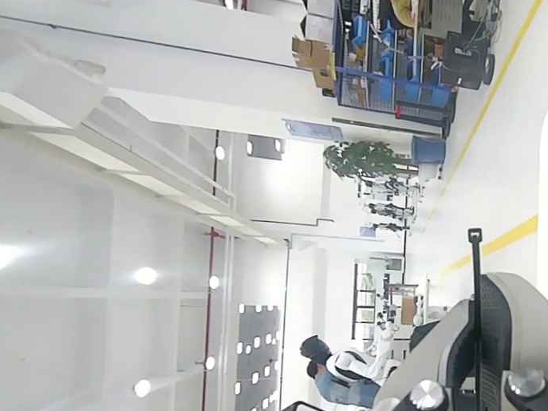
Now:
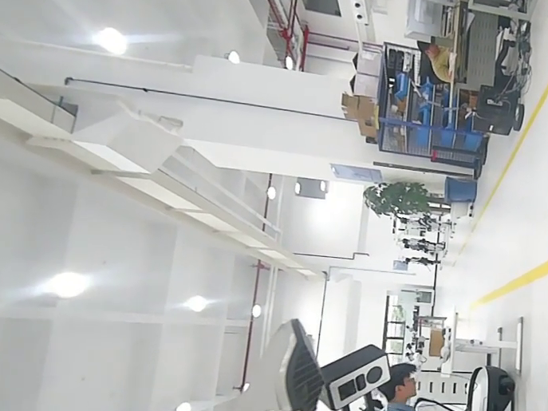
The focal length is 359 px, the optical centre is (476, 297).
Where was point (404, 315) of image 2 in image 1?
[373, 283]
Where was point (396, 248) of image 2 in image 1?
[362, 214]
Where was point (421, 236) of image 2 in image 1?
[388, 201]
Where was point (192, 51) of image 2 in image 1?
out of view
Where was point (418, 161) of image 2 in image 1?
[381, 118]
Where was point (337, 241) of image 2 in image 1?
[297, 206]
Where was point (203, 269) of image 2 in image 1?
[148, 238]
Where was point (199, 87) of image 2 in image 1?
[122, 26]
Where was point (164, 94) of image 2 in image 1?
[77, 32]
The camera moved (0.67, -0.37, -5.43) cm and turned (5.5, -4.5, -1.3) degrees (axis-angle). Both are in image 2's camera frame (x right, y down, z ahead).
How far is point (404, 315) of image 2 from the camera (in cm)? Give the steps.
In image 1: (373, 283)
Lens distortion: small
With the camera's turn undone = (373, 283) rotated by (-5.5, 4.5, 1.3) degrees = (403, 315)
Disparity in x = 403 - 404 = -1 px, too small to triangulate
Depth by eye ≈ 680.5 cm
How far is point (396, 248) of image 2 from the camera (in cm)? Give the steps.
In image 1: (362, 214)
Lens distortion: small
With the camera's turn undone = (362, 214) rotated by (-5.5, 4.5, 1.3) degrees = (395, 249)
Disparity in x = 395 - 396 = -1 px, too small to triangulate
Depth by eye ≈ 713.3 cm
